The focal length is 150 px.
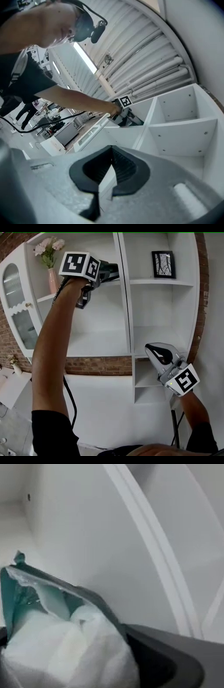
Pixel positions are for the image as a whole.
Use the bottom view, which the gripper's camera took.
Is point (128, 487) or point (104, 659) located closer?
point (104, 659)

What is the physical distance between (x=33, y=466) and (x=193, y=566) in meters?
0.398

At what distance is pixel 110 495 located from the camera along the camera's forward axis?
12.2 centimetres

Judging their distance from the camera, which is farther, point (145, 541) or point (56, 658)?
point (145, 541)

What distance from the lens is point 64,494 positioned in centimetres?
16.2

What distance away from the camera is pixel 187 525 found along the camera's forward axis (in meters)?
0.349

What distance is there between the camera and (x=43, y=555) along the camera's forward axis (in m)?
0.266

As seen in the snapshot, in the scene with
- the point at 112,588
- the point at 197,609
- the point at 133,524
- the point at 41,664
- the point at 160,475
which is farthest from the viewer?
the point at 197,609

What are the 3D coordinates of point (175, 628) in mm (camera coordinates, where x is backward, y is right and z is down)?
(-128, 51, 43)

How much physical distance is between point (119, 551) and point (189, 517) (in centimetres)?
28.5

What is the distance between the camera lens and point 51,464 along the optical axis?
155 mm

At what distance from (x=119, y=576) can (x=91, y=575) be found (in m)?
0.043

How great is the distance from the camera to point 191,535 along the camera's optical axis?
353 mm

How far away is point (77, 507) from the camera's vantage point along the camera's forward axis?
0.511 ft

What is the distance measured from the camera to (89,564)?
0.581 ft

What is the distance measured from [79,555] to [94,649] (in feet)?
0.424

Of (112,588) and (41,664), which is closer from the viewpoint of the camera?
(41,664)

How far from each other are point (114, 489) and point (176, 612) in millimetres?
110

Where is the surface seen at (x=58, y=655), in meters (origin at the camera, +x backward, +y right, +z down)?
(-0.069, -0.024, 0.039)

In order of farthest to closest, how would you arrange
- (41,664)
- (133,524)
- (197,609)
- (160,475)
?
(197,609) > (160,475) > (133,524) > (41,664)

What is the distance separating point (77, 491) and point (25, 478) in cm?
15.4

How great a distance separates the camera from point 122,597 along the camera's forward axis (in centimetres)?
15.6

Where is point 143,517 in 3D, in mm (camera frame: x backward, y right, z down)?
(-125, 27, -46)
